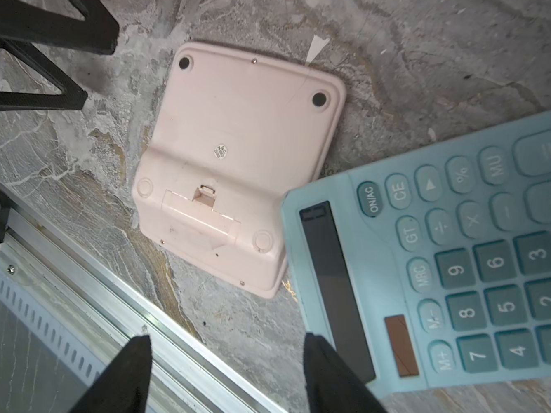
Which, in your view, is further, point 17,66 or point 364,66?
point 17,66

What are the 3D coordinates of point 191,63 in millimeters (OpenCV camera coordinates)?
(-58, -92, 179)

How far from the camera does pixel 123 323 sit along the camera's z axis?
246 mm

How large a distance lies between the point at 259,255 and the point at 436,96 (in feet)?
0.431

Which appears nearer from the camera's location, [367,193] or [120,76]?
[367,193]

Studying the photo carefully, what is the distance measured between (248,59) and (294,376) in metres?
0.213

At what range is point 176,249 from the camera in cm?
20.5

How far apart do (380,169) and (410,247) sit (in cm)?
4.1

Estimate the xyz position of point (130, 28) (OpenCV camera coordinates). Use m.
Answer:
(-0.114, -0.132, 0.197)

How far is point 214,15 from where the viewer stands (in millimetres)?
184

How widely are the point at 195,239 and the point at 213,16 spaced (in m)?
0.147

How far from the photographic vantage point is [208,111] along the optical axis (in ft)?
0.584

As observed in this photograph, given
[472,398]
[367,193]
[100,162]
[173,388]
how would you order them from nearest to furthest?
[367,193], [472,398], [100,162], [173,388]

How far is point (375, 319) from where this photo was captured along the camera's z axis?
165 mm

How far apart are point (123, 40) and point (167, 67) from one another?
47 millimetres

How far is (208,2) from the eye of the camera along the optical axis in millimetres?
183

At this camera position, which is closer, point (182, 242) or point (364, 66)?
point (364, 66)

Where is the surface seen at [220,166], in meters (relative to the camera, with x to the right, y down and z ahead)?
(-0.037, -0.024, 0.176)

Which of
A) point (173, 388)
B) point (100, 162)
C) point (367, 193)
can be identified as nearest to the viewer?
point (367, 193)

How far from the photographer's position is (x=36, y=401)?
0.294 m

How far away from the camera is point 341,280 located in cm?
16.2

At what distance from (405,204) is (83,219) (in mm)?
260

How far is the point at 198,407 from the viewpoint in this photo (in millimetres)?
241
